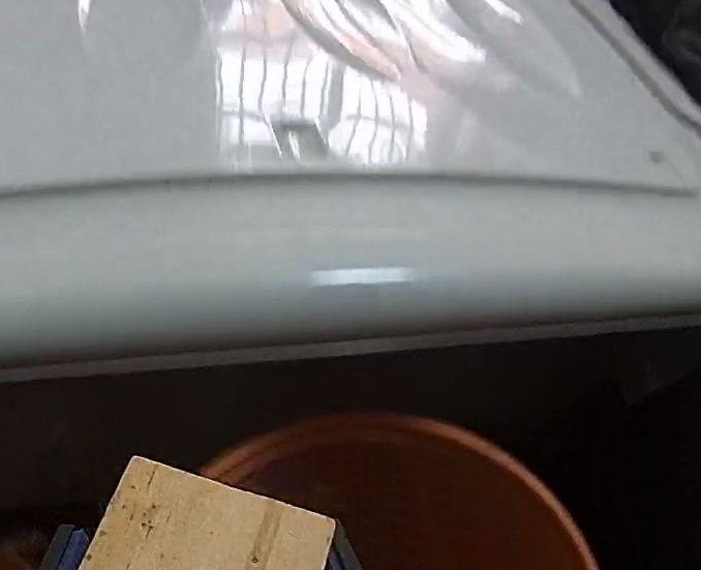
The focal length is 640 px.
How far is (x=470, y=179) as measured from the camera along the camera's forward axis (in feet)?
0.925

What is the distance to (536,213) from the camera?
280mm

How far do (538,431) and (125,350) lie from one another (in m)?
0.414

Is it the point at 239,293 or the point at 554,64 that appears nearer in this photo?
the point at 239,293

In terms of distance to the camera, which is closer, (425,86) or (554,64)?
(425,86)

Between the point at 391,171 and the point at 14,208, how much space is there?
0.498ft

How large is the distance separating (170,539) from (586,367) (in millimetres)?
413

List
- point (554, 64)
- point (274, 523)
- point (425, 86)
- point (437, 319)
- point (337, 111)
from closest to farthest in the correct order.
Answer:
point (274, 523) → point (437, 319) → point (337, 111) → point (425, 86) → point (554, 64)

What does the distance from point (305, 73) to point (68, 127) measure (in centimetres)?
11.8

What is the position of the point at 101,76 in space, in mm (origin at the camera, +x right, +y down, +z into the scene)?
(-110, -102, 272)

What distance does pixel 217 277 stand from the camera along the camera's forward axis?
209 mm

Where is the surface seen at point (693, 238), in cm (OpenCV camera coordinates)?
(18.7, -3.2, 31.0)

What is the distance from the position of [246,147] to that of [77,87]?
0.086 meters

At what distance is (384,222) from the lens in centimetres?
24.9

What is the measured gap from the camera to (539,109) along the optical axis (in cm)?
34.1

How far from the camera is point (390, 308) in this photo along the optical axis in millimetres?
228

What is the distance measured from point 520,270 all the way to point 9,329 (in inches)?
7.48

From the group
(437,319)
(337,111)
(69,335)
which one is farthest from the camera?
(337,111)

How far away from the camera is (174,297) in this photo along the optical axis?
0.202m

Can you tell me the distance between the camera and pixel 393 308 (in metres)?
0.228

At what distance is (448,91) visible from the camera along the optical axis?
326 millimetres

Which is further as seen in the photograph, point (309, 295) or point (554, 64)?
point (554, 64)

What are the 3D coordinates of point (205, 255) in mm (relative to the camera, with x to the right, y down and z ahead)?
(-49, -11, 216)
